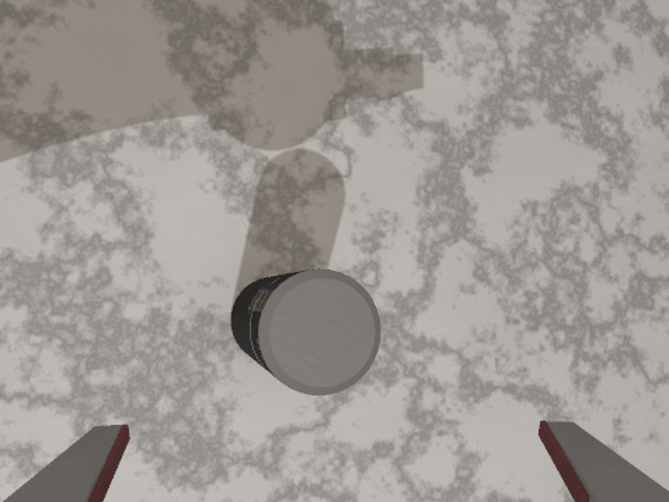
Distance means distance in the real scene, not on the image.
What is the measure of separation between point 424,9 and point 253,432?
0.304 m

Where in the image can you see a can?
[309,328]

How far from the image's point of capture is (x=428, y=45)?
420mm

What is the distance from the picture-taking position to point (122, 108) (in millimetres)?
365

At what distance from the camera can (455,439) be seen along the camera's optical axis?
15.97 inches

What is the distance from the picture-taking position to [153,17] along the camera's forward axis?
373mm

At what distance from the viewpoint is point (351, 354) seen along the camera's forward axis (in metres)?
0.253

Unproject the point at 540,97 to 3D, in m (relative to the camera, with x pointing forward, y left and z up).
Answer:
(0.440, -0.147, 0.110)

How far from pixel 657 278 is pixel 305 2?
0.321 metres

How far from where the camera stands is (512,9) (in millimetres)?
439

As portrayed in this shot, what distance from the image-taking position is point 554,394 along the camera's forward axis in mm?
427

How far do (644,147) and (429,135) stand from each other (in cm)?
17.2

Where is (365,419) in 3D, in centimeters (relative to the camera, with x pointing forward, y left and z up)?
(39.1, -2.0, -10.9)

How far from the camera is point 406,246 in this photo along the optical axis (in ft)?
1.332
